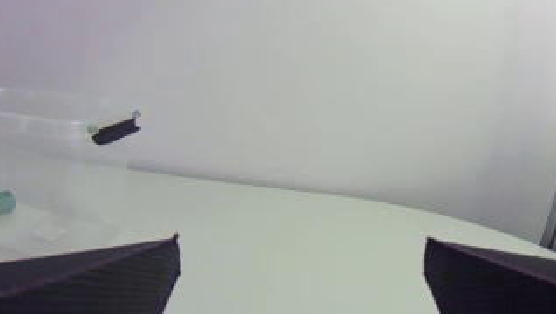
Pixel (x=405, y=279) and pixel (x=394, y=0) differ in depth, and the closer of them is pixel (x=405, y=279).
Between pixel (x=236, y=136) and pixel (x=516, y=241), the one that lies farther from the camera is pixel (x=236, y=136).
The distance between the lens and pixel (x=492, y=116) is 78 centimetres.
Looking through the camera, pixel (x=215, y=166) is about 82 centimetres away.
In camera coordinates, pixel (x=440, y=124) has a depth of 79 centimetres.
